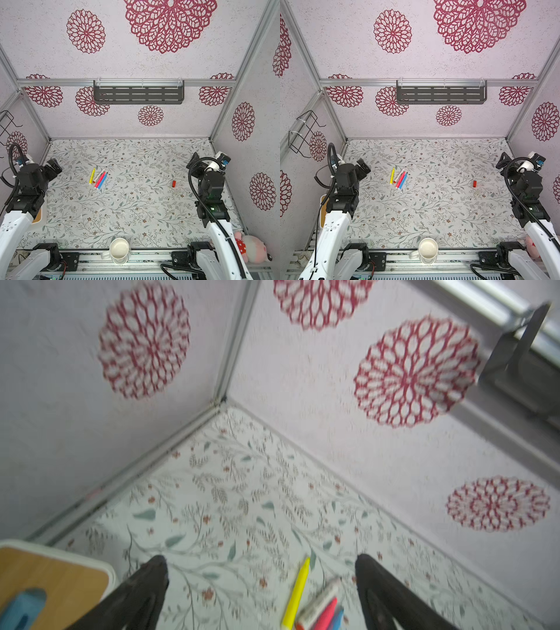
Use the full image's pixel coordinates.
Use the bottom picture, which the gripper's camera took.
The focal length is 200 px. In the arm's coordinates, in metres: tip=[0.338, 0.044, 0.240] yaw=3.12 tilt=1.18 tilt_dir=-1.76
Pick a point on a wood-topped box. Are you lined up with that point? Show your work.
Wood-topped box: pixel (45, 579)
Going straight down, the gripper lands at: (192, 604)
Gap right in the picture ≈ -0.150 m
Gap up in the picture ≈ 0.013 m
Picture right, in the arm's axes = (cos(yaw), sin(yaw)) = (cos(3.12), sin(3.12)) = (-1.000, 0.022)
Picture up, in the arm's axes = (-sin(yaw), cos(yaw)) = (-0.022, -1.000)
Move = gap right × picture right + gap up × picture up = -0.150 × (-1.000, 0.022) + 0.013 × (-0.022, -1.000) = (0.150, -0.016) m
Goal = tip + move = (0.338, 0.044) + (0.150, -0.016) = (0.488, 0.028) m
Distance to move = √(0.150² + (-0.016)²) = 0.151 m
Lined up (within 0.02 m)? 0.151 ≥ 0.02, so no
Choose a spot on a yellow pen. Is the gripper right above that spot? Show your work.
Yellow pen: pixel (297, 592)
Going straight down, the gripper lands at: (192, 604)
Gap right in the picture ≈ 0.168 m
Gap up in the picture ≈ 0.018 m
Picture right, in the arm's axes = (cos(yaw), sin(yaw)) = (cos(3.12), sin(3.12)) = (-1.000, 0.022)
Picture up, in the arm's axes = (-sin(yaw), cos(yaw)) = (-0.022, -1.000)
Move = gap right × picture right + gap up × picture up = 0.168 × (-1.000, 0.022) + 0.018 × (-0.022, -1.000) = (-0.168, -0.014) m
Goal = tip + move = (0.338, 0.044) + (-0.168, -0.014) = (0.170, 0.030) m
Distance to move = √((-0.168)² + (-0.014)²) = 0.169 m
Lined up (within 0.02 m)? 0.169 ≥ 0.02, so no
